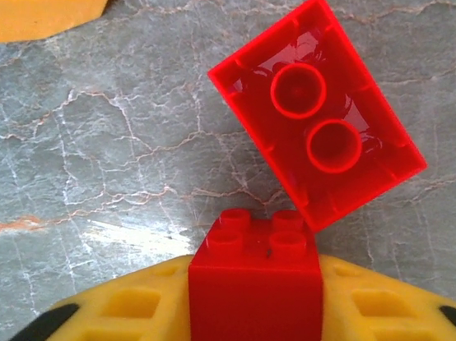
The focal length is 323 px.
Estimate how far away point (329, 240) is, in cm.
10.5
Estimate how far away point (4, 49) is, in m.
0.105
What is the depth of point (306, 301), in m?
0.073
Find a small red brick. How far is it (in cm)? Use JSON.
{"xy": [254, 286], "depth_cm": 7.3}
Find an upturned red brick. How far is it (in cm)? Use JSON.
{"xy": [316, 113], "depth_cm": 8.3}
